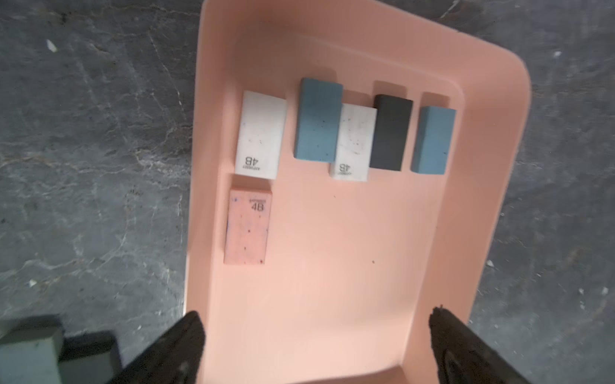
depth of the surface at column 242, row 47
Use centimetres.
13.5 cm
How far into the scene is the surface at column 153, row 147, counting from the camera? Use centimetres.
13.8 cm
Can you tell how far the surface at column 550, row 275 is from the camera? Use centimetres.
25.4 cm
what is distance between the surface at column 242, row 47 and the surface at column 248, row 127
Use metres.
0.041 m
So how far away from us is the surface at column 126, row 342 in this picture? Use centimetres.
16.1 cm
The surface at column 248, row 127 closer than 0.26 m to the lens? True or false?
True
